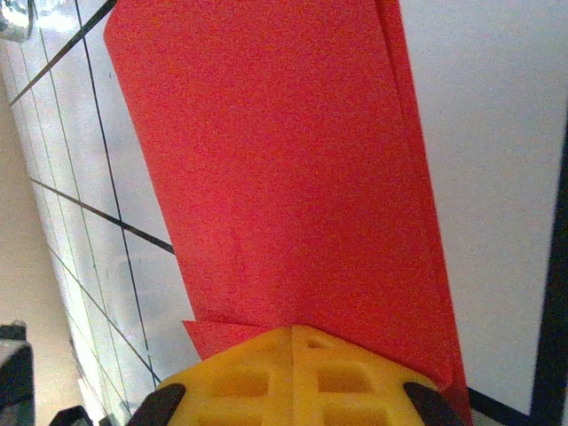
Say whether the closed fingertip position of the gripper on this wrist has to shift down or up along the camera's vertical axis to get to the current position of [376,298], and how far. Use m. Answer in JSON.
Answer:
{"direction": "up", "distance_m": 0.018}

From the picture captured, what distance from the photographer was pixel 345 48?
0.063m

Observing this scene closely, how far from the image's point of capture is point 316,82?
70 mm

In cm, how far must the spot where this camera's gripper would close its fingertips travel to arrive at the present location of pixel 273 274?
1.9

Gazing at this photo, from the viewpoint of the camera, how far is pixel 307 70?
2.77 inches

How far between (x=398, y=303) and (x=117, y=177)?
0.165 m

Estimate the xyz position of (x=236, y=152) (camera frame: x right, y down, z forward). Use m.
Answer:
(-0.013, -0.018, 0.096)

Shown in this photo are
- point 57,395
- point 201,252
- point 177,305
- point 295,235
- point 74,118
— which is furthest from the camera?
point 57,395

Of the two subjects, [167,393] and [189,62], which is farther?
[189,62]

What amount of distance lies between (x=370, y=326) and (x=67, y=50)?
225mm

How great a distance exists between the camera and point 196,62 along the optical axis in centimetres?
10.0

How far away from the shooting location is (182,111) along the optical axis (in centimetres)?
11.2

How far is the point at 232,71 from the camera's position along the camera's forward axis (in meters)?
0.088

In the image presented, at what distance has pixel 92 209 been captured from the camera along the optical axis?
245 millimetres

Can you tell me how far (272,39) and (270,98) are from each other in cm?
1.2

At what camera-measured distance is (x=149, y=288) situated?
0.188 meters

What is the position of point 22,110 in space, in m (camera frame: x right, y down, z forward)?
(-0.299, -0.122, 0.397)

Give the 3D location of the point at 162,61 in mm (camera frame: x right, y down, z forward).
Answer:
(-40, -51, 114)

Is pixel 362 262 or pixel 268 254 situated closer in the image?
pixel 362 262

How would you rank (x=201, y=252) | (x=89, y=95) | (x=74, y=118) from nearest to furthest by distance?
1. (x=201, y=252)
2. (x=89, y=95)
3. (x=74, y=118)

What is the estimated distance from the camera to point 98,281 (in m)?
0.289

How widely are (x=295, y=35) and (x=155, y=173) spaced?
0.091 meters

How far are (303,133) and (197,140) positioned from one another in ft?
0.153

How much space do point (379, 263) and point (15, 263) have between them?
0.656m

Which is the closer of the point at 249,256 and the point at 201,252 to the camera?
the point at 249,256

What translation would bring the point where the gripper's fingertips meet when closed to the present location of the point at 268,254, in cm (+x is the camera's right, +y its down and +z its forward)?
(-0.6, -2.4, 0.2)

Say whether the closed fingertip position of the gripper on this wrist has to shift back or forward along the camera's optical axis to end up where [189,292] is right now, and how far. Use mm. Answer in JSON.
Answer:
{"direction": "forward", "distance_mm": 51}
